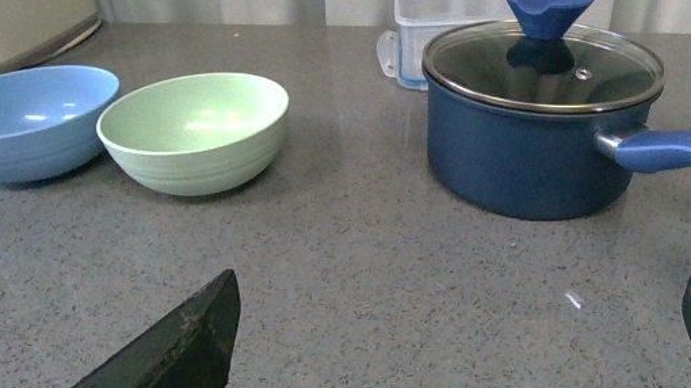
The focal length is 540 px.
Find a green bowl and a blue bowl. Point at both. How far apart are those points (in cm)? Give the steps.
Green bowl: pixel (199, 133), depth ≈ 45.4 cm
Blue bowl: pixel (34, 115), depth ≈ 46.6 cm
Offset across the image ≈ 15.1 cm
Depth offset = 46.6 - 45.4 = 1.2 cm
Straight-line distance = √(offset across the image² + depth offset²) = √(15.1² + 1.2²) = 15.1 cm
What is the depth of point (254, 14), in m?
0.77
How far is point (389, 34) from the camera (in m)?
0.69
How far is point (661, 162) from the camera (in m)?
0.30
